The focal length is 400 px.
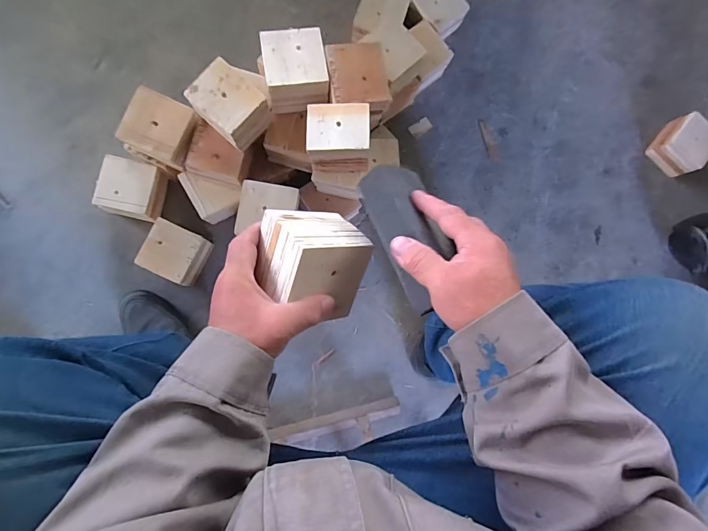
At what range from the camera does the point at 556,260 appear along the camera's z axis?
33.63 inches

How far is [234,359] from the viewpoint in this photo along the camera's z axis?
0.334 m

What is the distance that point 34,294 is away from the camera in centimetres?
77.0

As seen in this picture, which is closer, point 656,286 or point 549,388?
point 549,388

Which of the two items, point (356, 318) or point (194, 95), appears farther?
point (356, 318)

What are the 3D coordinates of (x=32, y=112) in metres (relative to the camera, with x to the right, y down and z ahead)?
(-0.654, -0.310, 0.810)

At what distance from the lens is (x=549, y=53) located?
0.902m

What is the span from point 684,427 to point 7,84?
3.992ft

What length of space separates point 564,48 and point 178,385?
1038mm

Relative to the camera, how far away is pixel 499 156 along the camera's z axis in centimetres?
85.5

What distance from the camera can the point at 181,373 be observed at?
0.328 m

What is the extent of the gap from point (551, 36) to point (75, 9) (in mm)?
1050

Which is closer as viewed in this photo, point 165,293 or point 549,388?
point 549,388

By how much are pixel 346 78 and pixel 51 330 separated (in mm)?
713

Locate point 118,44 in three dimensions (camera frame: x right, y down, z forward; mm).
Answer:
(-496, -465, 838)

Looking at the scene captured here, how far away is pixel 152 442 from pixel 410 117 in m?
0.752

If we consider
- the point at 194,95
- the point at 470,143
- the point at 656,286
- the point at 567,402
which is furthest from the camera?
the point at 470,143

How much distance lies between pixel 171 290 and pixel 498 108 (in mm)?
779

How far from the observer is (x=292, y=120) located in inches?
26.19

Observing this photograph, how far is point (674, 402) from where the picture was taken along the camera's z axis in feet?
1.055

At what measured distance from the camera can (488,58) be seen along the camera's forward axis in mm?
867

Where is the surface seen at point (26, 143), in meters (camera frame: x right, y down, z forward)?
(-0.652, -0.243, 0.794)

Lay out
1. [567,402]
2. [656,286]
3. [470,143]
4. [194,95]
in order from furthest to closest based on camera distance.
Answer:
1. [470,143]
2. [194,95]
3. [656,286]
4. [567,402]
